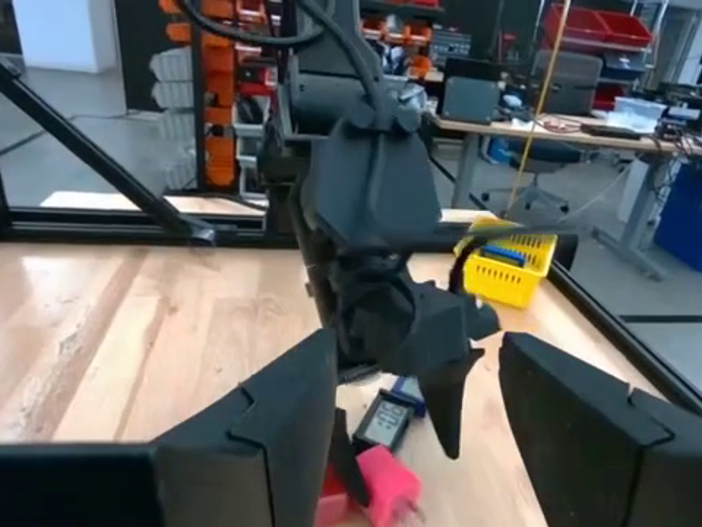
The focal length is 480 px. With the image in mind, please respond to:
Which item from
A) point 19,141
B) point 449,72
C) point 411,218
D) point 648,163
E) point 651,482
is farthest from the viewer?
point 19,141

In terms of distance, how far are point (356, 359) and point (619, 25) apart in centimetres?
484.8

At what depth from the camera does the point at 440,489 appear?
335mm

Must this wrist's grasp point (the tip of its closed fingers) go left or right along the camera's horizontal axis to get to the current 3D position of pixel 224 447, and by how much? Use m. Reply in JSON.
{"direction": "left", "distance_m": 0.030}

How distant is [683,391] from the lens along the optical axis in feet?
1.433

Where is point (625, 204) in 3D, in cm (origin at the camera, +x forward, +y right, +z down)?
(316.5, 188.2, -40.7)

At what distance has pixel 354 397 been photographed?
41.2cm

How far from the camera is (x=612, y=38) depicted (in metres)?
3.973

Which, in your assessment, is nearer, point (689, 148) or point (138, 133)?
point (689, 148)

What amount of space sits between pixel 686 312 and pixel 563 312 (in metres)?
2.356

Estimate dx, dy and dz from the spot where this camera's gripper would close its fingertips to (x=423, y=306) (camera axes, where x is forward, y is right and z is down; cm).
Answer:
(14.8, 2.5, 0.4)

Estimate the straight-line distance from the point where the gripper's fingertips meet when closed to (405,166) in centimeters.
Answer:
14.0

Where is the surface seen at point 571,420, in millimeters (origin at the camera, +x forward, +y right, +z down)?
(72, 34, 25)

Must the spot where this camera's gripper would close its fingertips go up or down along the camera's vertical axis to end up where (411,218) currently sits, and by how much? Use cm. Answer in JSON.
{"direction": "up", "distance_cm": 4.1}

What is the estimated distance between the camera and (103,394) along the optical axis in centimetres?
38.8

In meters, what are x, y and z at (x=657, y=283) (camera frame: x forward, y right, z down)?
(2.674, 1.786, 0.115)

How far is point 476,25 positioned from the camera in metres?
3.740

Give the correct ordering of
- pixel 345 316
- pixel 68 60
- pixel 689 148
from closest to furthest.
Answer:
pixel 345 316
pixel 689 148
pixel 68 60

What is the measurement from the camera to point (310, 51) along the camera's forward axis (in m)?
0.303

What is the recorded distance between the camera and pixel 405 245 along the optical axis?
0.747ft

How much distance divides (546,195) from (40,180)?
323.4cm

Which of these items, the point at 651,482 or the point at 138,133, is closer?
the point at 651,482

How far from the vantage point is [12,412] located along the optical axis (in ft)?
1.197

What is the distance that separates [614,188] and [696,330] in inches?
75.20

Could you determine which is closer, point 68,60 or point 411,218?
point 411,218

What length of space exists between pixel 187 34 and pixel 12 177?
139.2 centimetres

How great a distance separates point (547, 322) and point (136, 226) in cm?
53.3
